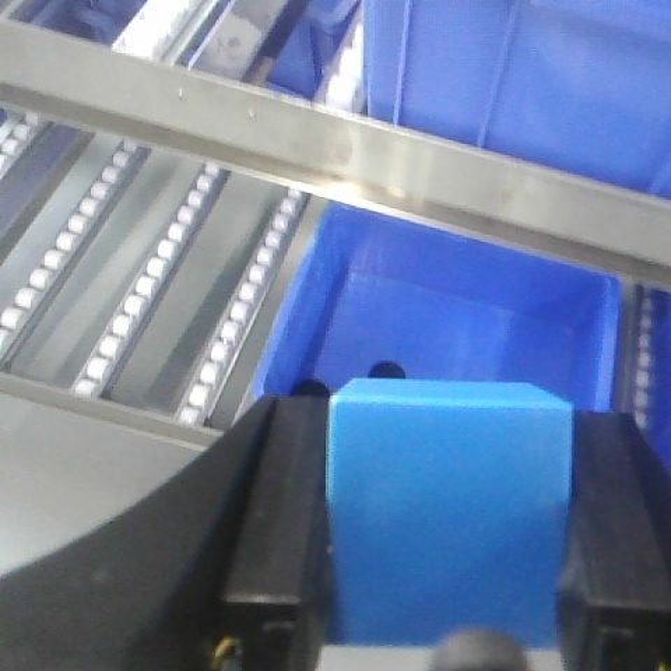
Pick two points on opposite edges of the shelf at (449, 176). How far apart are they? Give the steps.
Actual span ≈ 6.9 cm
Edges: (436, 225), (458, 144)
Span in the image = √((458 - 436)² + (225 - 144)²) = 84 px
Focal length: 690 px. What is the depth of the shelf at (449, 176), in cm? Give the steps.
Distance = focal length × actual span / span in the image = 690 × 6.9 / 84 = 56.7 cm
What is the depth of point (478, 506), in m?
0.098
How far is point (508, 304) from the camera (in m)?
1.007
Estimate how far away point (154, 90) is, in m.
0.537
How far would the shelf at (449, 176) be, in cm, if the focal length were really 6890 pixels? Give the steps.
Distance = focal length × actual span / span in the image = 6890 × 6.9 / 84 = 566.0 cm
